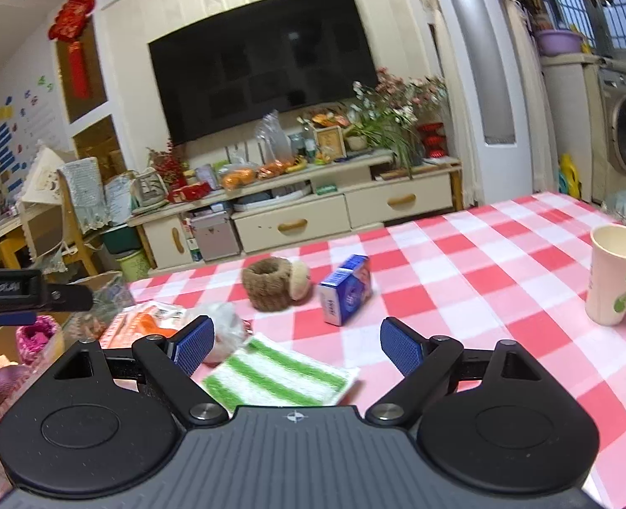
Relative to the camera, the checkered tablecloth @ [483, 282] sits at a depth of 31.0 cm.
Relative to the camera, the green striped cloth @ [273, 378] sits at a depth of 23.6 cm.
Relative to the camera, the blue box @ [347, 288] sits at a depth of 30.8 cm.
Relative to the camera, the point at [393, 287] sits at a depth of 35.5 cm.
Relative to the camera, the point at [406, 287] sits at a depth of 34.8 cm.
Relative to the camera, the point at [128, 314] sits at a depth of 28.3 cm.
